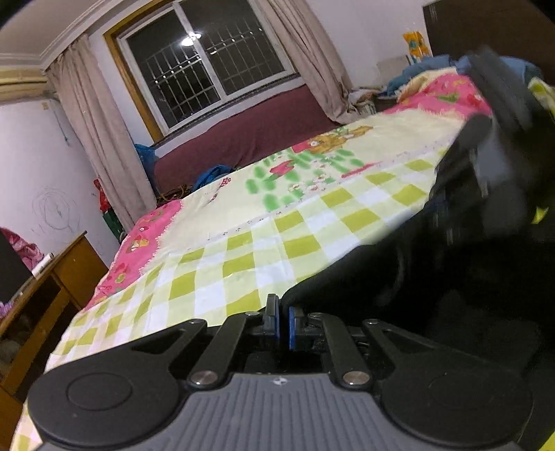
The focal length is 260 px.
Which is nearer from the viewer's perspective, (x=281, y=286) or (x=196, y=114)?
(x=281, y=286)

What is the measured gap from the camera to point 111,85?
67.60 inches

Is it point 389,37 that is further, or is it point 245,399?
point 389,37

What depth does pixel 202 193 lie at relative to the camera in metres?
1.105

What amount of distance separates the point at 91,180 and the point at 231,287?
7.585ft

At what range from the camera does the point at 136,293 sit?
52.8cm

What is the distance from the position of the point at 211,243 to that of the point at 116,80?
7.583 ft

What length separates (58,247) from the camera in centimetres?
134.8

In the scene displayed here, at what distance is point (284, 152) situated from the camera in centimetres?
109.2

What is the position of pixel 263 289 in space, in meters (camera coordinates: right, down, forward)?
(-0.023, 0.071, 0.360)

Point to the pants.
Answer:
(433, 277)

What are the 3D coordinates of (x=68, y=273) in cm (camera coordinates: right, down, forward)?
(-105.6, 17.4, 96.5)

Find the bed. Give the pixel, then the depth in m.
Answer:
[242, 243], 0.518 m

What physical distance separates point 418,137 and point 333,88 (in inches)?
58.29

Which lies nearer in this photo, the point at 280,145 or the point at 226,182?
the point at 226,182

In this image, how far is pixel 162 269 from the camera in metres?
0.526

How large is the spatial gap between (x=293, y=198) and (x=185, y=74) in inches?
85.42

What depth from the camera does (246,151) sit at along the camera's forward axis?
197.0 cm

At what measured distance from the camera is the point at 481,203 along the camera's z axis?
14.3 cm
